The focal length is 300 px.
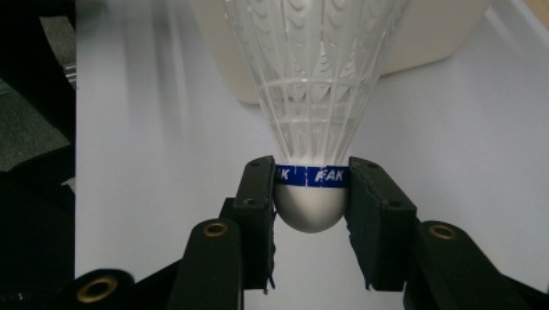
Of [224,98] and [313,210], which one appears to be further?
[224,98]

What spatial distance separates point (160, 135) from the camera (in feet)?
0.985

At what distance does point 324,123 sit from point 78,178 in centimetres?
28.9

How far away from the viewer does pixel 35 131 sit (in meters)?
1.129

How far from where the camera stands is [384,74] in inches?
11.71

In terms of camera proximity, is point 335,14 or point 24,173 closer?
point 335,14

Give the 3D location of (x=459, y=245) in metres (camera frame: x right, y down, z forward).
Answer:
(0.039, 0.019, 0.062)

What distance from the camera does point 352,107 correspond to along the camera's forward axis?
0.085 m

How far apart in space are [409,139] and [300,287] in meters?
0.163

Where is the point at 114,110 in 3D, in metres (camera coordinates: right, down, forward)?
(-0.166, -0.046, 0.316)

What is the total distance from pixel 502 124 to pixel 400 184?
0.119 meters

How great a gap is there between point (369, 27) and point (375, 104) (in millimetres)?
232

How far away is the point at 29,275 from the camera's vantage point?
290 mm

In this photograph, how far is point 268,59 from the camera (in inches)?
3.24

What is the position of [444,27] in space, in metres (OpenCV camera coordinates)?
(0.143, -0.108, 0.251)

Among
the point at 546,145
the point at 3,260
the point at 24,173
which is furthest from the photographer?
the point at 24,173

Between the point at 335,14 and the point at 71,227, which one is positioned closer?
the point at 335,14

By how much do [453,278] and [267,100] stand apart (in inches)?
2.44

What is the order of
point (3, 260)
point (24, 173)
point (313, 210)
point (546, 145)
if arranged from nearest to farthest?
point (313, 210), point (546, 145), point (3, 260), point (24, 173)

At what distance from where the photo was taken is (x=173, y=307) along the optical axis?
4.7 cm

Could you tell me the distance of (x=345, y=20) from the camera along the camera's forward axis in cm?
7.5

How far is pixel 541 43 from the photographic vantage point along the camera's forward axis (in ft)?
1.029

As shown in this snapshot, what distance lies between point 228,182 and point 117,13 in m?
0.266
